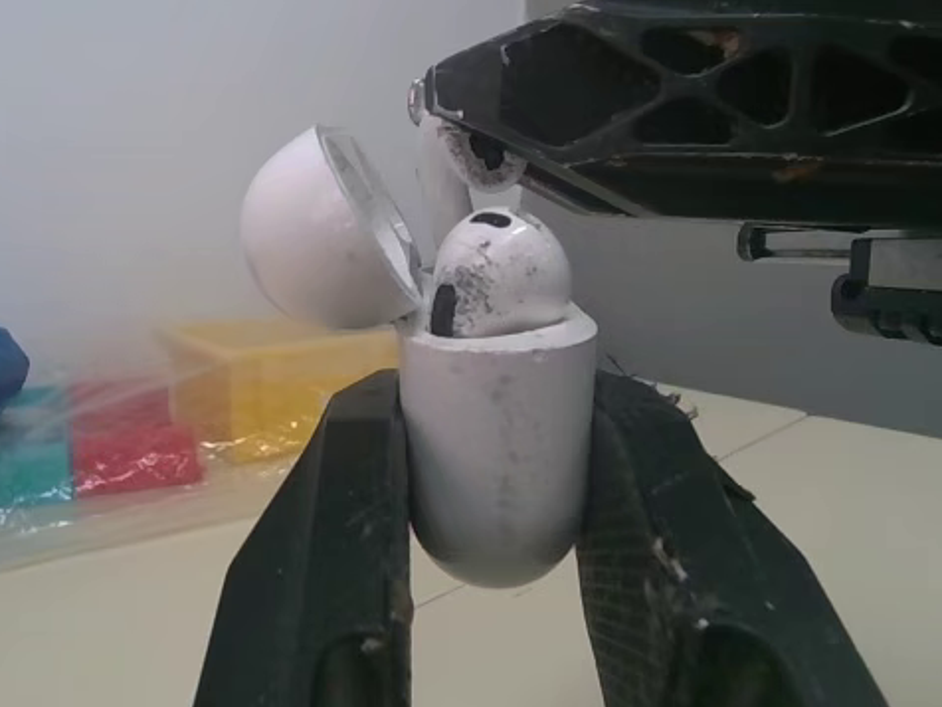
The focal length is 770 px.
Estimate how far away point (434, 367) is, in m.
0.07
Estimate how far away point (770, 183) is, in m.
0.08
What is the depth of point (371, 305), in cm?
7.5
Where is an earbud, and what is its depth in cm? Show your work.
Pixel: (503, 272)
Endpoints: (434, 273), (568, 273)
Span in the image = 568 - 434 = 134 px
Real span ~ 1.3 cm
Depth = focal length * real span / span in the image = 770 * 1.3 / 134 = 7.5 cm
